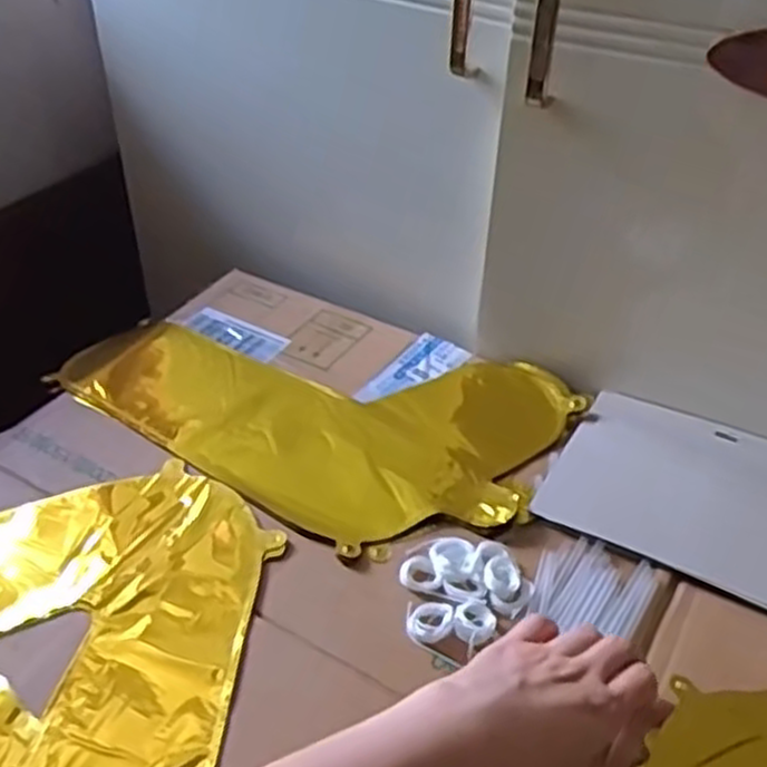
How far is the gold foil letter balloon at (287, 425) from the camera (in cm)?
70.6
